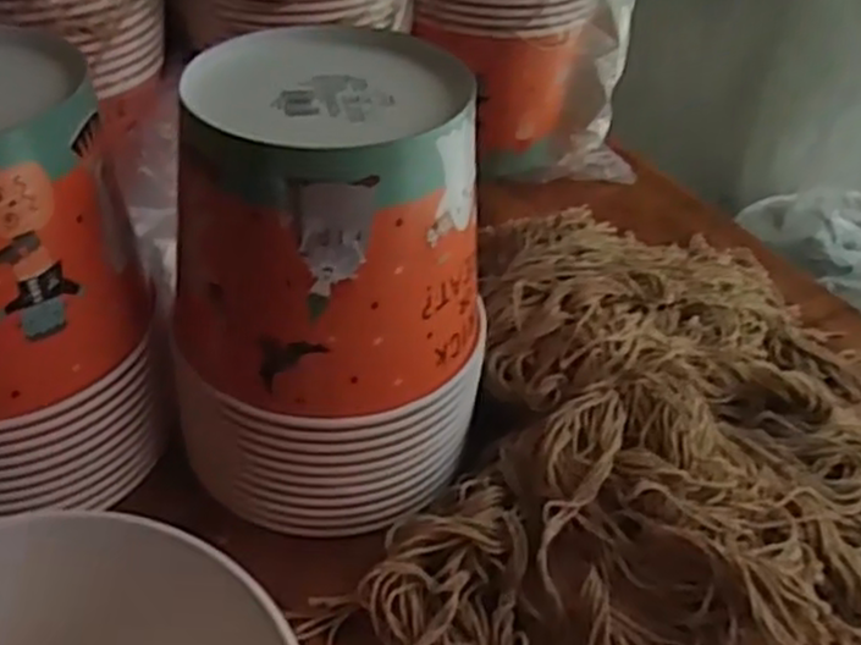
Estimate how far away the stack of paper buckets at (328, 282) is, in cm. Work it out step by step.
Edges: (328, 26), (328, 538)
Physical size ≈ 25.5 cm
Size in the image = 538 - 26 = 512 px
Focal length ≈ 900 px
Depth = focal length * physical size / size in the image = 900 * 25.5 / 512 = 44.8 cm
